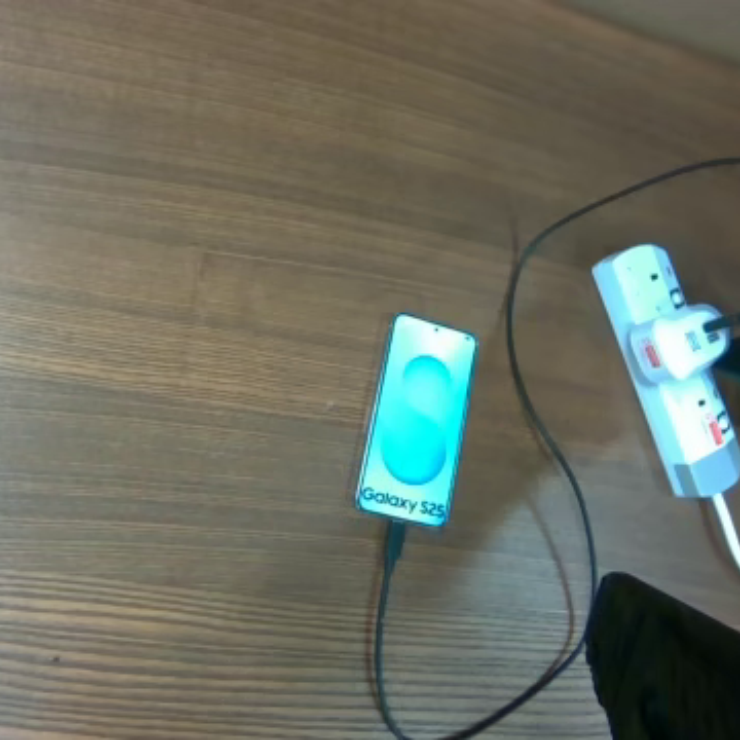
Estimate the distance between the camera and the phone at pixel column 418, row 422. Report lengths in millimeters. Number only.
=> 482
